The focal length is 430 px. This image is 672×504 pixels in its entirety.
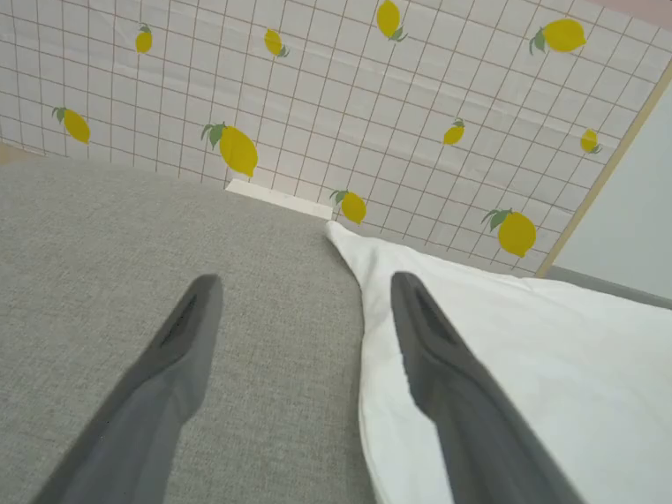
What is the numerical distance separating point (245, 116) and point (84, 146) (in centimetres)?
37.0

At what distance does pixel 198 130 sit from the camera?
85.8 cm

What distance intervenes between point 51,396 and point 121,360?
3.3cm

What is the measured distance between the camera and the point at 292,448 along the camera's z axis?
187 millimetres

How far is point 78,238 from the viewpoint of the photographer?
269 millimetres

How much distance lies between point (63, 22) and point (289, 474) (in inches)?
36.26

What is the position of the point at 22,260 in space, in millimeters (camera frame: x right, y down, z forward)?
(-186, 5, 239)

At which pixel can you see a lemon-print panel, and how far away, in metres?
(350, 87), 0.804 metres

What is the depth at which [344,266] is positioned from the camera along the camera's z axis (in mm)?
331

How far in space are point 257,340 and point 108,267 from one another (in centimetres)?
10.5

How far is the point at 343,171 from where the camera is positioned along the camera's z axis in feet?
2.909

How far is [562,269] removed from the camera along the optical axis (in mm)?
1171

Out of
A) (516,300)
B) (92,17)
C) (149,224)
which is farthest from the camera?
(92,17)

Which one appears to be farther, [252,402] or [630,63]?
[630,63]

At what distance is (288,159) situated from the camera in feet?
2.882

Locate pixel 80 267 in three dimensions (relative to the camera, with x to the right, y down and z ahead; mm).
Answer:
(-153, 9, 246)

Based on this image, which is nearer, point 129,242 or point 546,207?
point 129,242

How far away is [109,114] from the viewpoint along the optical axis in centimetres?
84.8

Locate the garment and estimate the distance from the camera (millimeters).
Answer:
(613, 414), 266 millimeters
